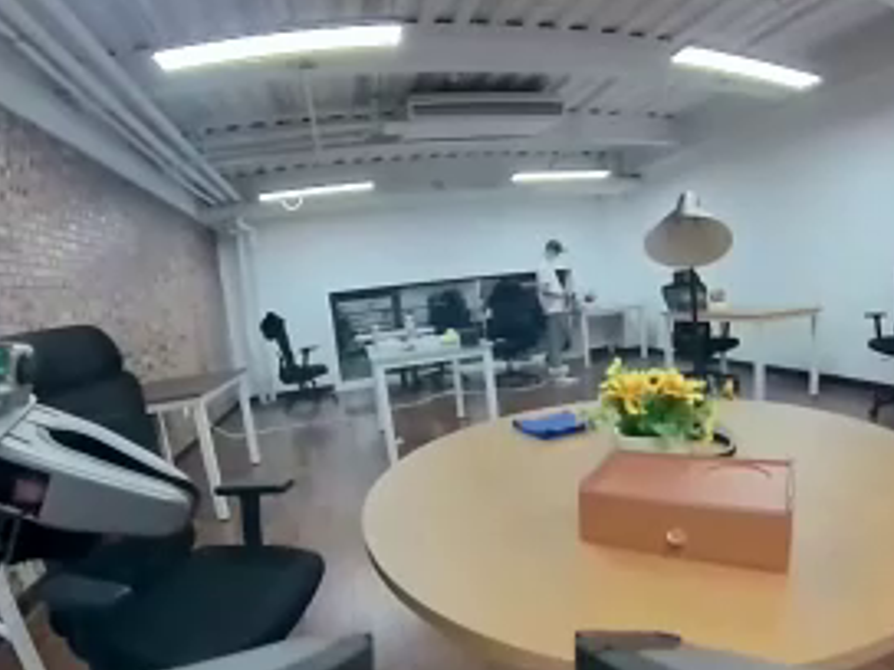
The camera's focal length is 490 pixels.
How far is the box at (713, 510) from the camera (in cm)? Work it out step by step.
True size ≈ 22.8 cm
Opposite edges: (578, 495), (791, 519)
Size in the image = √((791 − 578)² + (519 − 495)²) = 214 px
Distance = focal length × true size / size in the image = 490 × 22.8 / 214 = 52.2 cm
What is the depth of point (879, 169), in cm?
298.6
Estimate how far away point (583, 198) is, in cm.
561.2
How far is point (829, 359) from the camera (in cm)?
366.9
